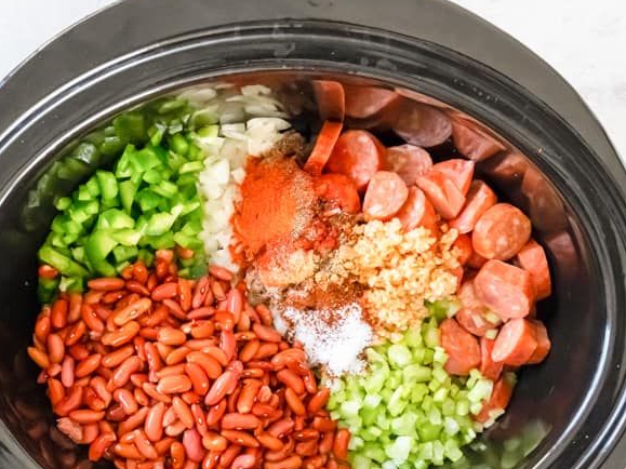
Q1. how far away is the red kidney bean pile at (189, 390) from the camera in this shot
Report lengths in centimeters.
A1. Approx. 54.0 centimeters.

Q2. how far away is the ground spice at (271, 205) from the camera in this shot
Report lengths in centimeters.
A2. Approx. 54.0 centimeters.

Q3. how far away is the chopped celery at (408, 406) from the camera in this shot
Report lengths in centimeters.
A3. Approx. 55.1 centimeters.

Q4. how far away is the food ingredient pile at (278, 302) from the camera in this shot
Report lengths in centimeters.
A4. Approx. 55.1 centimeters.

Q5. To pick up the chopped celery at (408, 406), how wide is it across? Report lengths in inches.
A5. Approx. 3.4 inches.

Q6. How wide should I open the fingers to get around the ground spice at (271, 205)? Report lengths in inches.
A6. Approx. 1.3 inches.

